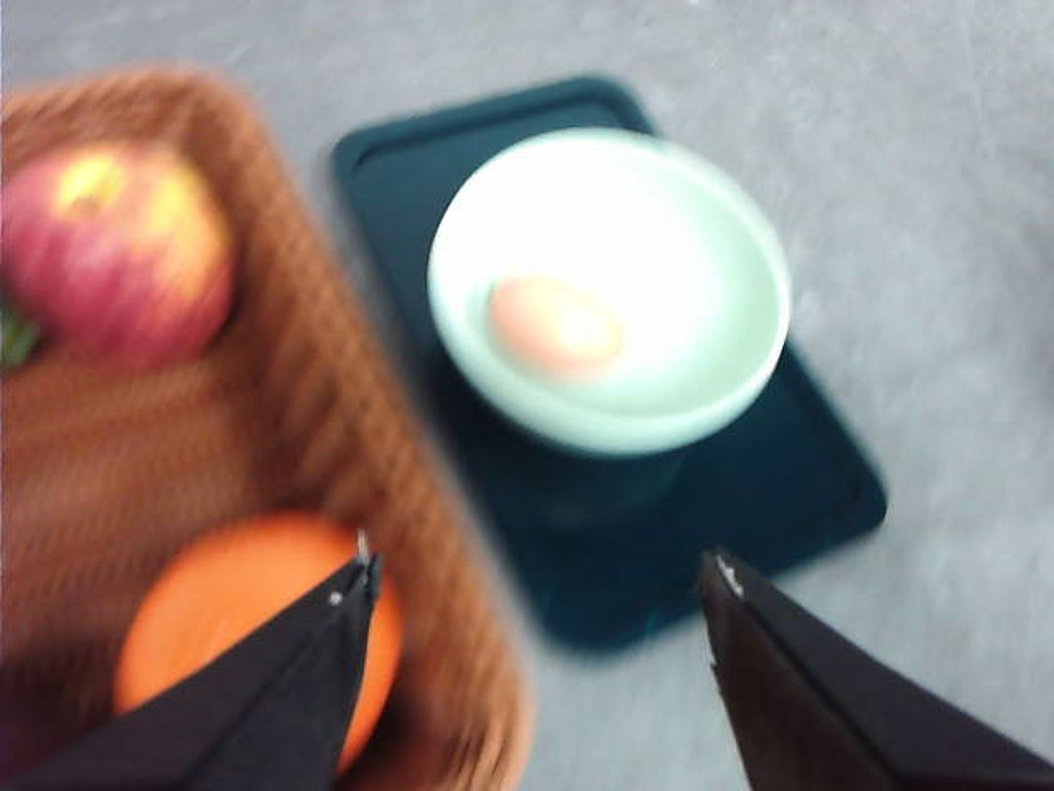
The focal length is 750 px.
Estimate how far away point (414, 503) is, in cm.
23.4
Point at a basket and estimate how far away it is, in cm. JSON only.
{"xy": [125, 462], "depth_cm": 27.8}
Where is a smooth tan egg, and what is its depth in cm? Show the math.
Pixel: (557, 328)
Opposite edges: (491, 297), (617, 356)
Apparent size = √((617 - 491)² + (356 - 297)²) = 139 px
True size ≈ 6.2 cm
Depth = focal length · true size / apparent size = 750 · 6.2 / 139 = 33.5 cm
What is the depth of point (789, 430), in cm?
33.9
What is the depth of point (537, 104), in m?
0.389
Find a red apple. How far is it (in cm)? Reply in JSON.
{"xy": [119, 251], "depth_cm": 23.8}
